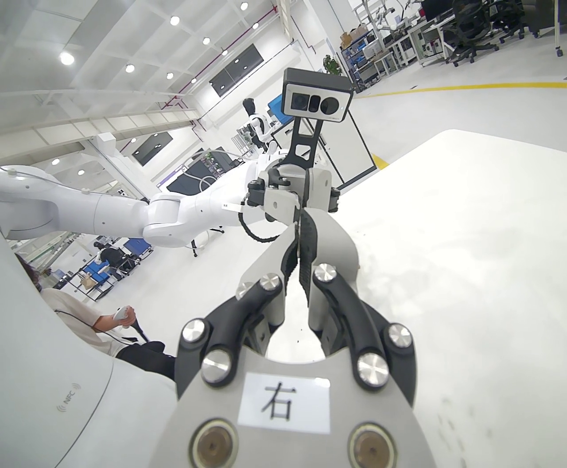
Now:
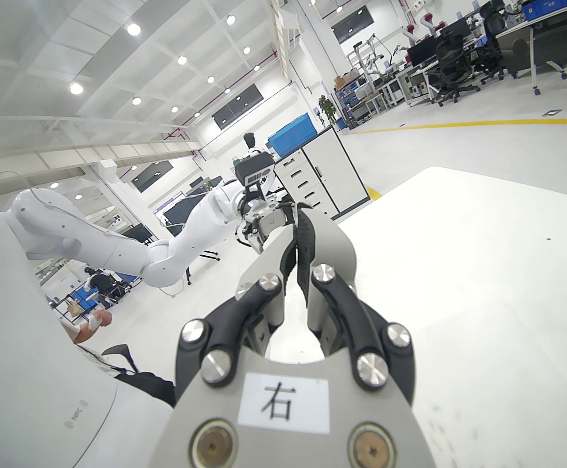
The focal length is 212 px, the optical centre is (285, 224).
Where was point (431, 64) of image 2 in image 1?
[447, 19]
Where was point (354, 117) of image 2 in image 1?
[361, 79]
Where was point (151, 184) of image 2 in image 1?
[152, 157]
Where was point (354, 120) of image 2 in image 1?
[361, 82]
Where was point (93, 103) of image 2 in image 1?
[85, 73]
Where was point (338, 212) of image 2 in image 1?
[343, 182]
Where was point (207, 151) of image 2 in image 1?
[206, 121]
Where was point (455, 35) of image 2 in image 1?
out of view
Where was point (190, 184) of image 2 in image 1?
[191, 156]
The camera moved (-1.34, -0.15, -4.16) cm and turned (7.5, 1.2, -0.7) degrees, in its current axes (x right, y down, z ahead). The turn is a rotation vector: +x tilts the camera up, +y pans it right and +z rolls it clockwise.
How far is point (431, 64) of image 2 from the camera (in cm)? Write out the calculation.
In image 1: (447, 19)
Lens distortion: too large to triangulate
Estimated depth ≈ 362.7 cm
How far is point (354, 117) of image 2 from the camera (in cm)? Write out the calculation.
In image 1: (361, 79)
Lens distortion: small
Without the rotation = (361, 79) rotated by (-7.5, -1.2, 0.7) degrees = (352, 118)
Disparity in x = 352 − 354 = -2 px, too small to triangulate
Estimated depth ≈ 625.4 cm
